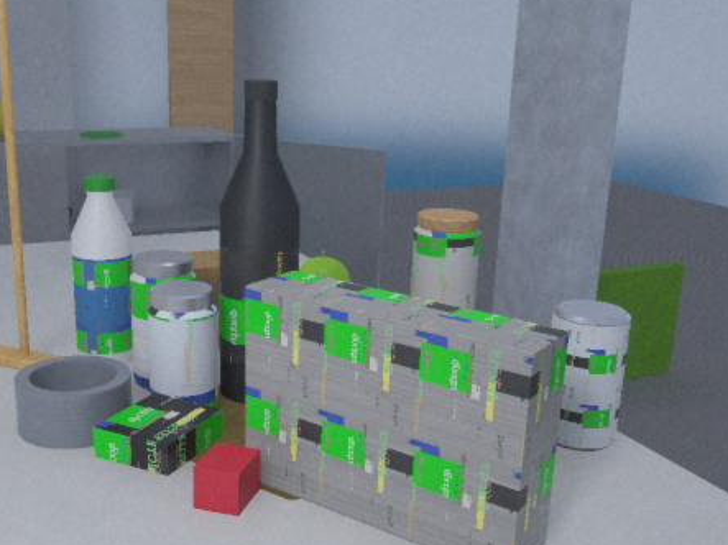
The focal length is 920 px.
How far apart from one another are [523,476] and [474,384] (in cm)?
6.7

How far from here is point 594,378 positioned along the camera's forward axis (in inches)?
31.03

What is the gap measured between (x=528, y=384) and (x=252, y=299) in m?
0.225

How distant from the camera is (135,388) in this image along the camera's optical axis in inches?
35.52

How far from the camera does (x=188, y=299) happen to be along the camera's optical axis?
0.801m

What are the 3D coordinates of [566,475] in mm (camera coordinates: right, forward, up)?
(168, 764, -169)

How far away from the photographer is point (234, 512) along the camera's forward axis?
67.3 cm

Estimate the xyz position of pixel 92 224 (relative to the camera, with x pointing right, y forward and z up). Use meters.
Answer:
(-0.274, 0.918, 0.049)

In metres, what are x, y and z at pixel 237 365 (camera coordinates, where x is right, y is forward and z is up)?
(-0.120, 0.865, -0.089)

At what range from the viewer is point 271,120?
0.830 meters

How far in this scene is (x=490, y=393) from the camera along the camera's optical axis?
58.8 centimetres

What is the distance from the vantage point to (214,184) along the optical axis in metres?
2.240

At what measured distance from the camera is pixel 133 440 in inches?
28.74

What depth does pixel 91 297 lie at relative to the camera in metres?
0.931
